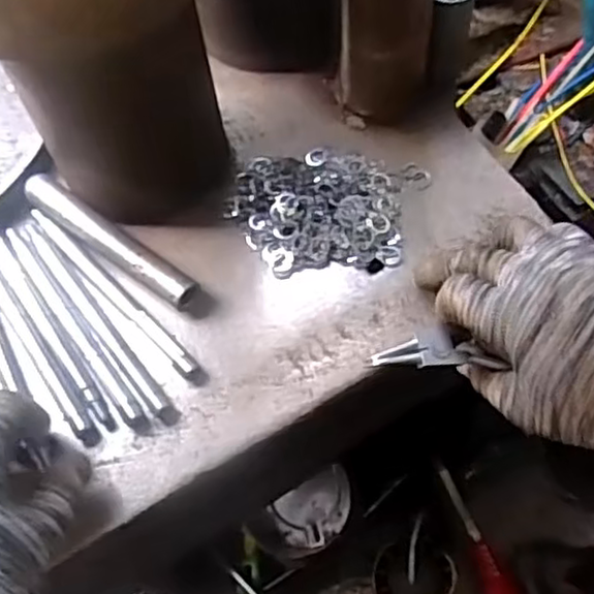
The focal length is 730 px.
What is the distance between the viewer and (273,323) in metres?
0.456

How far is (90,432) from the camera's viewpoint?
0.426 metres

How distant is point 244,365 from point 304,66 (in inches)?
9.76

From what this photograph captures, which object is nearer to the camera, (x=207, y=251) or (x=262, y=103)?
(x=207, y=251)

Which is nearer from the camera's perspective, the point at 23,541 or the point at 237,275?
the point at 23,541

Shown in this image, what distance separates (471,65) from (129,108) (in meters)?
0.378

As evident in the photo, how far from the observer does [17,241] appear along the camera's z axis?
1.593 feet

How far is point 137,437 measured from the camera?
0.428 metres

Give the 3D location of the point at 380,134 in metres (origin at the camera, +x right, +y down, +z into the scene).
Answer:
(0.060, -0.116, 0.524)

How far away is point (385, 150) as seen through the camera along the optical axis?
1.697 feet

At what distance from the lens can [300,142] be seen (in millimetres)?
530

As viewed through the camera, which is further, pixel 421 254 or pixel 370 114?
pixel 370 114

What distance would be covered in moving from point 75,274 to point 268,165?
0.146m

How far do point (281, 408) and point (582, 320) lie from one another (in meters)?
0.174

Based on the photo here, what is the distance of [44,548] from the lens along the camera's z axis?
13.51 inches

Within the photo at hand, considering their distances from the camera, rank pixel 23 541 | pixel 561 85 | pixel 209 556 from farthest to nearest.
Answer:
pixel 209 556
pixel 561 85
pixel 23 541

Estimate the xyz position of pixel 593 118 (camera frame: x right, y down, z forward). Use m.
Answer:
(0.253, -0.153, 0.613)

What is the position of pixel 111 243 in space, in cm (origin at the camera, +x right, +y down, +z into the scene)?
(-11.5, -3.3, 46.6)

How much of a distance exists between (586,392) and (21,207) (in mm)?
368

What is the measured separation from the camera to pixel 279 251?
47.4 centimetres

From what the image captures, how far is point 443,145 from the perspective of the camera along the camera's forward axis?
0.514 metres

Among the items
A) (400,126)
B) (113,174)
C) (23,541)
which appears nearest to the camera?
(23,541)

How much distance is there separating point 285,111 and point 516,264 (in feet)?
0.774
